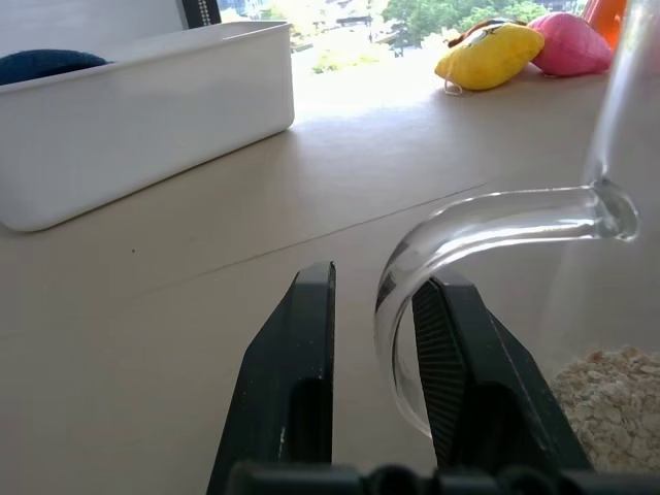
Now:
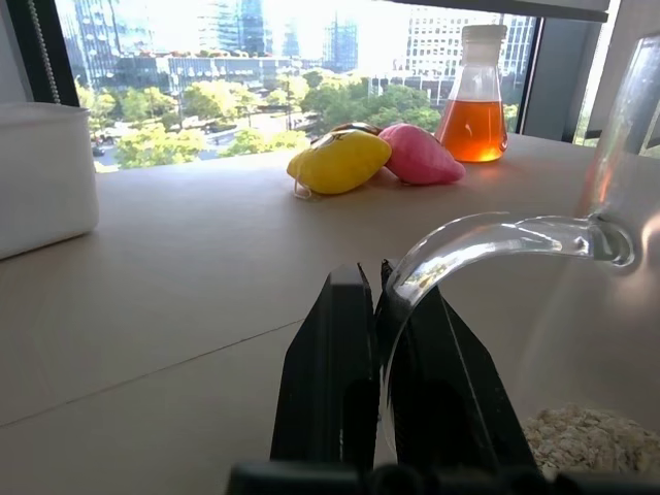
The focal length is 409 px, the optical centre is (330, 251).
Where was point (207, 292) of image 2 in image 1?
[404, 167]
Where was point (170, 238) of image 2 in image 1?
[350, 132]
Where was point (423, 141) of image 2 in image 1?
[578, 29]
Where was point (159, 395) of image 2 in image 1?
[404, 228]
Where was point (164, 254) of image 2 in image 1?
[351, 143]
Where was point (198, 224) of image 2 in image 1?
[367, 121]
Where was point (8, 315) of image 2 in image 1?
[258, 186]
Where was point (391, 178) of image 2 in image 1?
[536, 73]
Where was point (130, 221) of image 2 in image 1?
[307, 121]
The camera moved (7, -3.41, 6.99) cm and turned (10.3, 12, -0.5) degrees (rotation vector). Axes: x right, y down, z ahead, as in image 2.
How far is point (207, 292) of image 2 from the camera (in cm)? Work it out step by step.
Same point in image 1: (404, 167)
Lens distortion: small
With the camera's turn undone = (404, 167) rotated by (-10.3, -12, 0.5) degrees = (317, 243)
Parallax in x = 317 - 207 = 110 px
Pixels from centre = 317 - 330 = -13 px
Depth = (focal length * move right - pixels from centre * move ahead) / parallax = (409 * 7 - (-13) * 6.99) / 110 = (2863 - (-90.87)) / 110 = 2953.87 / 110 = 26.9 cm
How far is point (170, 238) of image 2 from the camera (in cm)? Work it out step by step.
Same point in image 1: (350, 132)
Lens distortion: small
With the camera's turn undone = (350, 132) rotated by (-10.3, -12, 0.5) degrees = (265, 208)
Parallax in x = 265 - 170 = 95 px
Pixels from centre = 265 - 330 = -65 px
Depth = (focal length * move right - pixels from centre * move ahead) / parallax = (409 * 7 - (-65) * 6.99) / 95 = (2863 - (-454.35)) / 95 = 3317.35 / 95 = 34.9 cm
